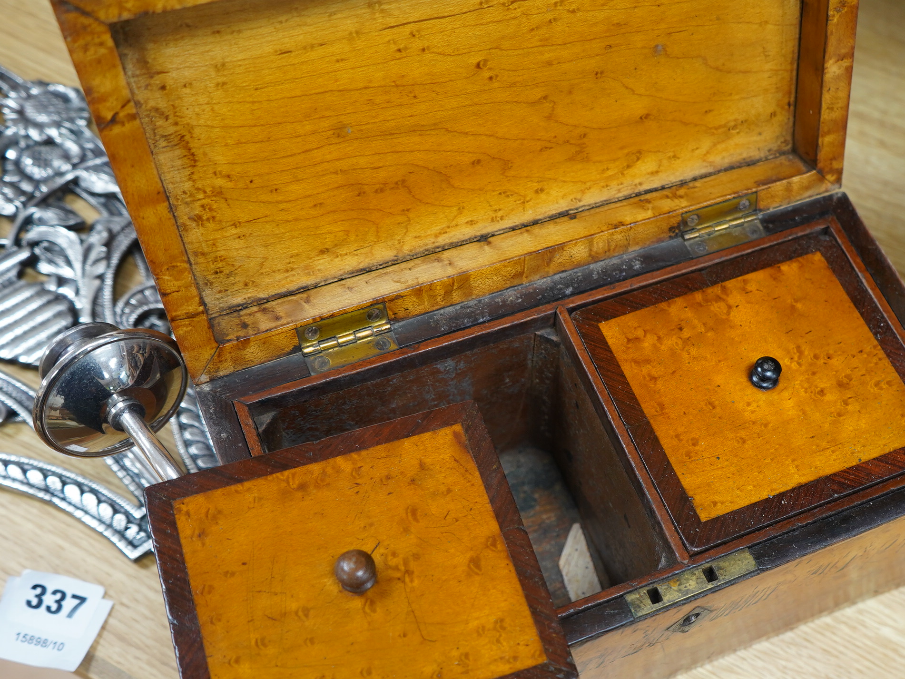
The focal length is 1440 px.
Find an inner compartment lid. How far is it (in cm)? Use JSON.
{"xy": [328, 635], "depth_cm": 36.9}
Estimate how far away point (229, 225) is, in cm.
42.4
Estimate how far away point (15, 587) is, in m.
0.487
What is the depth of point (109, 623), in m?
0.486
